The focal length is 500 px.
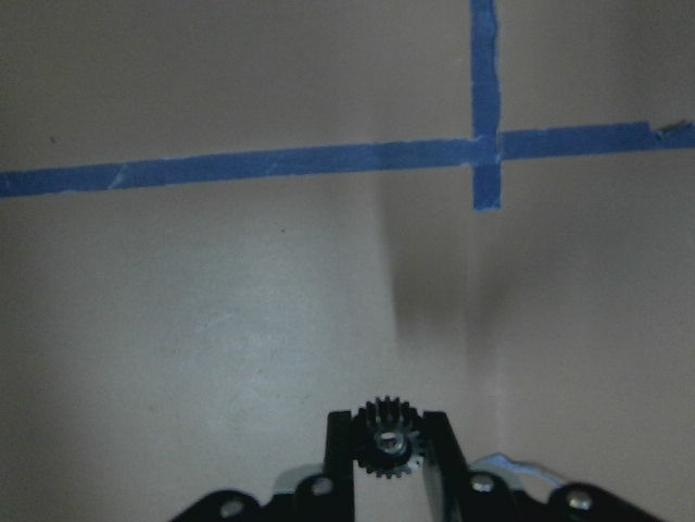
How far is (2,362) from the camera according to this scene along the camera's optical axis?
0.217 m

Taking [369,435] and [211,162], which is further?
[211,162]

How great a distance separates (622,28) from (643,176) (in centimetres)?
5.0

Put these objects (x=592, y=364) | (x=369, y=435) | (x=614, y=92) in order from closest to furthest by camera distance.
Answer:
(x=369, y=435) < (x=614, y=92) < (x=592, y=364)

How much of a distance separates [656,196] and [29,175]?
9.25 inches

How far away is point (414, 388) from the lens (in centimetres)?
20.1

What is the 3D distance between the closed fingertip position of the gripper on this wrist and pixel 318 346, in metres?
0.054

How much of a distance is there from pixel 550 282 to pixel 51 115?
0.198 m

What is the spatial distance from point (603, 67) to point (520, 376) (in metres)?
0.115

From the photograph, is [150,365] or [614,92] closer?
[614,92]

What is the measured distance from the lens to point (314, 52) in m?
0.176

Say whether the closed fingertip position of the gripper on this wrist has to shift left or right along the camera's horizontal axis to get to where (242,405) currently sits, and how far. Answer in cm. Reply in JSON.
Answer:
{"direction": "left", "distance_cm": 5.7}

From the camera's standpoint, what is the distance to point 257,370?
20.6 cm

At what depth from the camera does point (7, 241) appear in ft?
0.669

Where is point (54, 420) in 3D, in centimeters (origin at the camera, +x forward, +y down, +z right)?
(22.1, 7.2, -13.2)

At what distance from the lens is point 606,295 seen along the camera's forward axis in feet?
0.610

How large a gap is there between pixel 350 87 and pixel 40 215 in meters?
0.133

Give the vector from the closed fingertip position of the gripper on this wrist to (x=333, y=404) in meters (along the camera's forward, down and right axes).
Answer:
(0.047, 0.000, -0.019)

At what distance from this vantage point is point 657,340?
0.617ft

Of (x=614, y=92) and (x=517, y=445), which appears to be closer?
(x=614, y=92)

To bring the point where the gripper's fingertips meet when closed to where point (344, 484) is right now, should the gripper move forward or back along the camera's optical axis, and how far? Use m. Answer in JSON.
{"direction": "back", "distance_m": 0.045}

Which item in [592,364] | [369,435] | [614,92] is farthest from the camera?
[592,364]

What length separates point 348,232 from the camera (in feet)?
0.622

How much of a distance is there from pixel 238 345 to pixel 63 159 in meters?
0.099

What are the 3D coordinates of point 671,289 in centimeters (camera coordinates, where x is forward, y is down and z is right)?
(18.3, 1.2, 11.6)

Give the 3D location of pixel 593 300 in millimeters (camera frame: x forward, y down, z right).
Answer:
(187, 16, 89)

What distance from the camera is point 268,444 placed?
0.701ft
